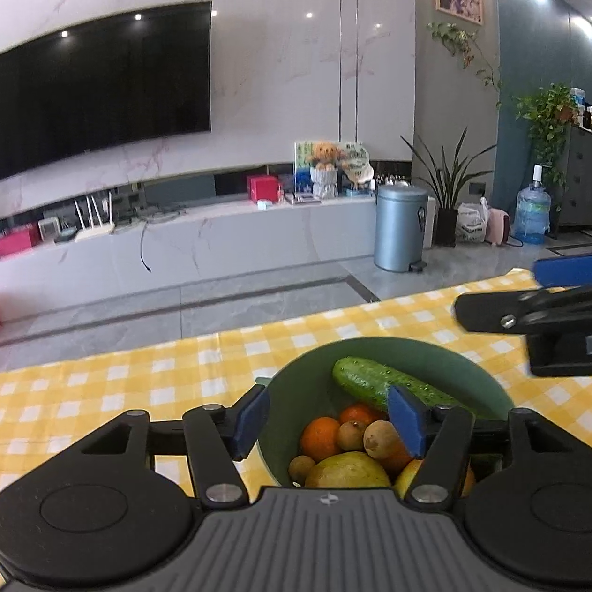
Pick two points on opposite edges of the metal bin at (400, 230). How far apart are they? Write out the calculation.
True span ≈ 24.3 cm
Opposite edges: (375, 226), (425, 228)
Apparent span = √((425 − 375)² + (228 − 226)²) = 50 px
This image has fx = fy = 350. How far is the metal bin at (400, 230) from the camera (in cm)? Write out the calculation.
Depth = focal length × true span / apparent span = 350 × 24.3 / 50 = 170.1 cm
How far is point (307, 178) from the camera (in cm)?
176.4
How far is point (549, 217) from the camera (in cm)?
234.8
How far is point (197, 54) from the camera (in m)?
1.20
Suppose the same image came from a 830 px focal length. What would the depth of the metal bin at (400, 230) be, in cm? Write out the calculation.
Depth = focal length × true span / apparent span = 830 × 24.3 / 50 = 403.4 cm
